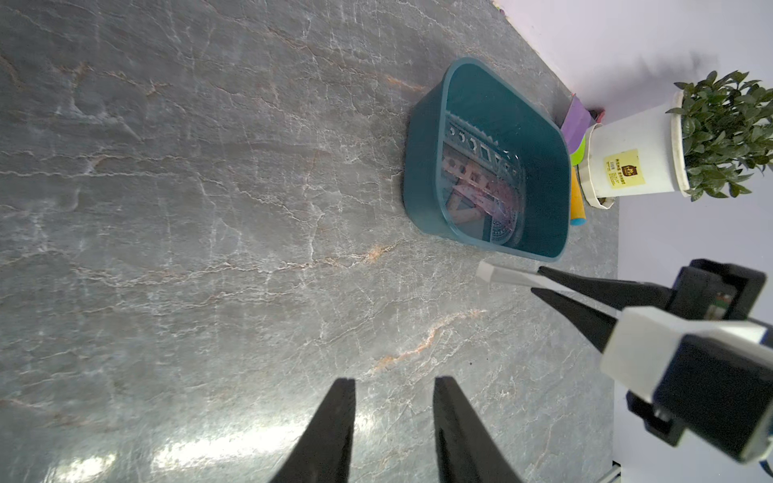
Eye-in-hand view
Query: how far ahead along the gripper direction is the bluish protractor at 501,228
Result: Around 27.5 centimetres to go.
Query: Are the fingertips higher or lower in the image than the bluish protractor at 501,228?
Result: The fingertips are lower in the image.
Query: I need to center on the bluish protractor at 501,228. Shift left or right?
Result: That's right.
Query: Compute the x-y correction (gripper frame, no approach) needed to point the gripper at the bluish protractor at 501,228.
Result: The gripper should go 15.5 centimetres right and 6.9 centimetres down.
